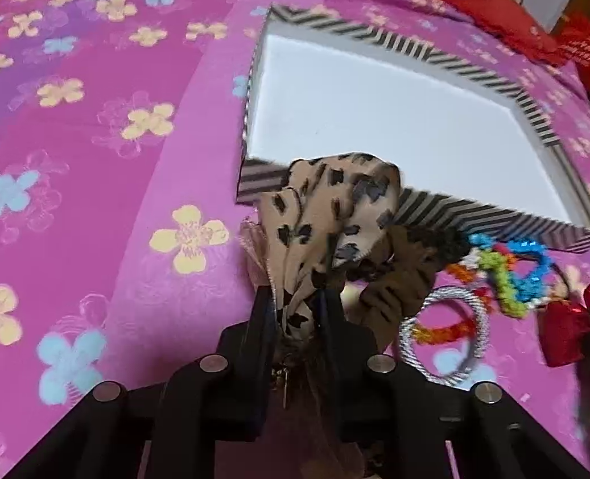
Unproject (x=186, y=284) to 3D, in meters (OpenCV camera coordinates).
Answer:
(-0.052, 0.022, 0.164)

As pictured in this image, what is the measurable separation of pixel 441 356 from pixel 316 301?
0.103m

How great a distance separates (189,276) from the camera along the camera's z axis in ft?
0.545

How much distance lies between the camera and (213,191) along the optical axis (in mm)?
196

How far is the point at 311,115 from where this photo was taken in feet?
0.824

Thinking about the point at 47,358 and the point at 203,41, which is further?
the point at 203,41

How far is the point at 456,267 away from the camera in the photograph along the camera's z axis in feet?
0.663

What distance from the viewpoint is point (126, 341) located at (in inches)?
5.55

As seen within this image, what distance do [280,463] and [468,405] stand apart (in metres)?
0.096

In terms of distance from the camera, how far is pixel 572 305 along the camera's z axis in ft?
0.597

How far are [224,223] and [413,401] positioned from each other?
0.143m

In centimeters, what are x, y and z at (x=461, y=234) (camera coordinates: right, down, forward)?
(10.4, -0.2, 20.2)

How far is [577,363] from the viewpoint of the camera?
0.614ft

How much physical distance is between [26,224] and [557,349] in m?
0.334

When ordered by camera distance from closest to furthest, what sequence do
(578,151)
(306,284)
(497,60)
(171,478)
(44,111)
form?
(171,478), (306,284), (44,111), (578,151), (497,60)

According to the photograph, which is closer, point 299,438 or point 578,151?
point 299,438

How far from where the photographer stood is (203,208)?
0.619ft
